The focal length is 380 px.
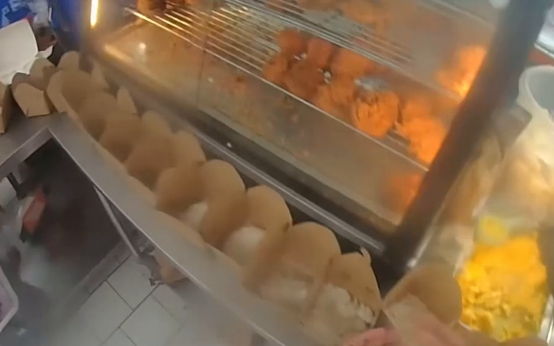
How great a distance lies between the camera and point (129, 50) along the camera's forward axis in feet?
2.499

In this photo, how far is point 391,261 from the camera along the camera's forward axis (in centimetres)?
49.4

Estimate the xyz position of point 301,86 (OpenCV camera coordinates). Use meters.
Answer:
(0.036, -0.137, 0.588)

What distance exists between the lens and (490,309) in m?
0.544

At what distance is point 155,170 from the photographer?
0.620 metres

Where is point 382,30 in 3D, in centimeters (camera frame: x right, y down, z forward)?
(16.3, -23.5, 56.3)

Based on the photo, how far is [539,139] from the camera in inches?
23.72

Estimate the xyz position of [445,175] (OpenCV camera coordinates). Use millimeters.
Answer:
(192, 3, 399)

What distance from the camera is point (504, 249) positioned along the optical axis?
584mm

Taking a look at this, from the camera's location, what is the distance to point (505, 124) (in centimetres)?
56.6

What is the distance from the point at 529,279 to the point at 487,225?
0.444 feet

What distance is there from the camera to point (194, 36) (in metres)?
0.754

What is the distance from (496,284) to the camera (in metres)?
0.552
